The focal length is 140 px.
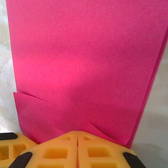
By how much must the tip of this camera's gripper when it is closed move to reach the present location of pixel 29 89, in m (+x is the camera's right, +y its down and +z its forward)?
(-0.040, -0.032, 0.014)

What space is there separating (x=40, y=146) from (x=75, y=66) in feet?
0.149

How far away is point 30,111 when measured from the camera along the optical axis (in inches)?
4.50

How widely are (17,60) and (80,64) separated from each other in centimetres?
5.8

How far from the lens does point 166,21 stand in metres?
0.050

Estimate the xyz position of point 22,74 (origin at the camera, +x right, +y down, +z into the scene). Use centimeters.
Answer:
(-4.8, -0.8, 10.5)

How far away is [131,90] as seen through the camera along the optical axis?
0.064 meters

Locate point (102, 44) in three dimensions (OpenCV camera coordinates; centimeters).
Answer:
(0.8, -1.8, 6.5)

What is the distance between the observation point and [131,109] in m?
0.067

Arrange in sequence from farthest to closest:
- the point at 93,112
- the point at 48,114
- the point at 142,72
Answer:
the point at 48,114 → the point at 93,112 → the point at 142,72

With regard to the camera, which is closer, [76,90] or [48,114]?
[76,90]

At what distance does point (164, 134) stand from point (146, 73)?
0.029 m

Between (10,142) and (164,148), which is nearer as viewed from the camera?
(164,148)

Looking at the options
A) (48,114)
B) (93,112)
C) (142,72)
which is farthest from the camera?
(48,114)

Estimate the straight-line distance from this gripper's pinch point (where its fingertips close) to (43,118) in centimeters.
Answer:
3.3

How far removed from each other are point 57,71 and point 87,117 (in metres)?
0.034

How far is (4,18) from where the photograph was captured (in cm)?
9.6

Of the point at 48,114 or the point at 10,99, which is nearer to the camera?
the point at 48,114

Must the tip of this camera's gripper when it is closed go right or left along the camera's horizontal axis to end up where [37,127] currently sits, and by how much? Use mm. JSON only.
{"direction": "left", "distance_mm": 37}

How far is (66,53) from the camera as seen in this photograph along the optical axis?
0.253 feet

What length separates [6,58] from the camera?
0.363ft

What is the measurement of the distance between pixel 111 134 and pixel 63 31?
0.062 metres

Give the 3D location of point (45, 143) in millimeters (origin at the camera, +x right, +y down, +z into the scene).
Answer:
(-20, 31, 71)

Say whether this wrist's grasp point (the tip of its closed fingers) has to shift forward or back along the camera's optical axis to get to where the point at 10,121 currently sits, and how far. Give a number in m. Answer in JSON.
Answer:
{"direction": "forward", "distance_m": 0.051}

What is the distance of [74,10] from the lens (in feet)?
0.219

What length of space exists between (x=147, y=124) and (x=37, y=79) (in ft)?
0.245

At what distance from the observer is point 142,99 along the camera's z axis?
62 millimetres
